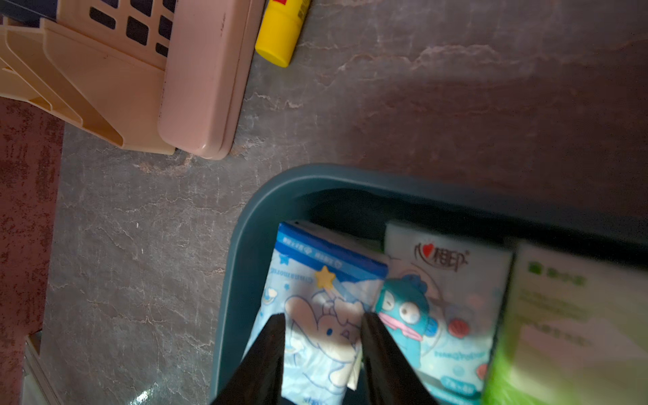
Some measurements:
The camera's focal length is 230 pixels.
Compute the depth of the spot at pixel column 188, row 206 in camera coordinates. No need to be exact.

23 centimetres

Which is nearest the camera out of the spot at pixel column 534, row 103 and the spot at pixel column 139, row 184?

the spot at pixel column 534, row 103

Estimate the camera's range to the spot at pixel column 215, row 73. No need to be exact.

17 centimetres

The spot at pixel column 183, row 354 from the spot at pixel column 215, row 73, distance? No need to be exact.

25 centimetres

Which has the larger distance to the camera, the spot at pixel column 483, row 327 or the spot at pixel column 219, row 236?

the spot at pixel column 219, row 236

